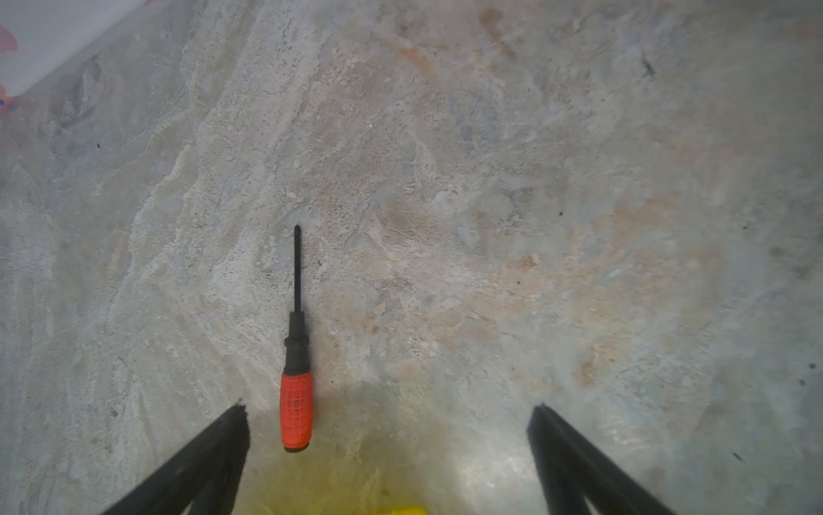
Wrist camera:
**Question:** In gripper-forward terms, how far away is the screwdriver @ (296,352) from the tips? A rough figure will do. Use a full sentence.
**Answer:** Moving straight along its axis, the tool tip reaches the level of the screwdriver @ (296,352) after 7 centimeters.

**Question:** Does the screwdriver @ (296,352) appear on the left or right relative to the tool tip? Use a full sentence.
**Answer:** In the photo, the screwdriver @ (296,352) is found to the left of the gripper.

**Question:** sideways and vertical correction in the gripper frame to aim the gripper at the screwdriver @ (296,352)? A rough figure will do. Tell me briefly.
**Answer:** You'd move 6 centimeters to the left and 4 centimeters down.

